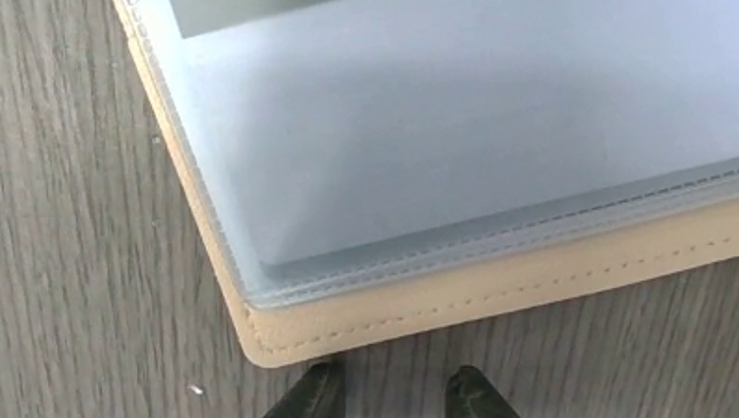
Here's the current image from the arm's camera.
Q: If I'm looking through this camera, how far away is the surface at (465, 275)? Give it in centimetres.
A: Approximately 12.9 centimetres.
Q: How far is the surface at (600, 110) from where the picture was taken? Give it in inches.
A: Approximately 4.6 inches.
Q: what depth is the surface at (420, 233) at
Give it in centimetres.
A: Approximately 12.5 centimetres.
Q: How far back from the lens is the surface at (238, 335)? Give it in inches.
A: Approximately 5.7 inches.
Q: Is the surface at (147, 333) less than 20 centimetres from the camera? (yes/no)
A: Yes.
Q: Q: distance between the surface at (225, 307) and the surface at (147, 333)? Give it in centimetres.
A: Approximately 1.5 centimetres.
